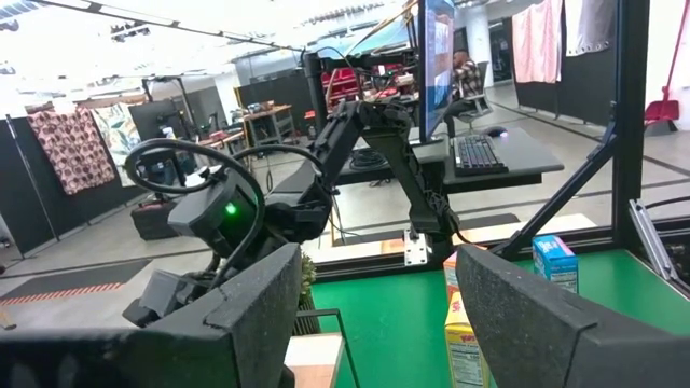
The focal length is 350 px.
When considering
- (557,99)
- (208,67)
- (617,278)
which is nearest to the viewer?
(617,278)

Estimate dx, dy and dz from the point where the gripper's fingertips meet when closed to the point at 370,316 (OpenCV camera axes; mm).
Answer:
(33, 209, 560)

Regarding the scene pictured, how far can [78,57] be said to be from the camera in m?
4.416

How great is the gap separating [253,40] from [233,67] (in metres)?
0.473

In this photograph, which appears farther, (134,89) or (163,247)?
(134,89)

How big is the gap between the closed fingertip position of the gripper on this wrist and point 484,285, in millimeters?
33

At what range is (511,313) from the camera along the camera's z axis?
2.98 inches

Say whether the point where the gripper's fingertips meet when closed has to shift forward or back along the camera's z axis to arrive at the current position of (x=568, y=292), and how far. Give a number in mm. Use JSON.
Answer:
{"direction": "back", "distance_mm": 37}

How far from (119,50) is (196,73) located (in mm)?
966

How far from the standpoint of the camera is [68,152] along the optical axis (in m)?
4.404

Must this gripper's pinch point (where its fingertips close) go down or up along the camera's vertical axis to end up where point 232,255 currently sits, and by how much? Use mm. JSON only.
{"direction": "down", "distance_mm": 36}

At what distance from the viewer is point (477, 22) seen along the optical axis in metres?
4.580

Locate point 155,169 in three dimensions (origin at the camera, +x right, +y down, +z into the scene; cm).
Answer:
(-234.5, -33.8, 423.7)

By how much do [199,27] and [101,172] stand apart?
2386 mm

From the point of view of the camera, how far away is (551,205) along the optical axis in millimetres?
687

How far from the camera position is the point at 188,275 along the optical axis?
30.4cm

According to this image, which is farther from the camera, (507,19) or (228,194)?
(507,19)

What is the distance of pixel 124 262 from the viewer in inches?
135.69

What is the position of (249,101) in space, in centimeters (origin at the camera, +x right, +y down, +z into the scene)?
(-138.9, -134.8, 491.7)

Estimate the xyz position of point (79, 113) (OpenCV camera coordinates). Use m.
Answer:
(-3.523, -1.098, 4.528)

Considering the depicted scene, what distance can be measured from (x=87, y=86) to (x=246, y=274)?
5877 mm

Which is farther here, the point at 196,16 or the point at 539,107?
the point at 539,107

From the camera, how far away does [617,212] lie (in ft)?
2.215

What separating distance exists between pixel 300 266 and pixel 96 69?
18.877ft

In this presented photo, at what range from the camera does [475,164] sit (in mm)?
1114

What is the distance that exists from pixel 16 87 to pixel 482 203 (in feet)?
18.281

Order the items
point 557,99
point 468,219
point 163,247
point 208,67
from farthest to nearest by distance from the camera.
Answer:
point 557,99 → point 208,67 → point 163,247 → point 468,219
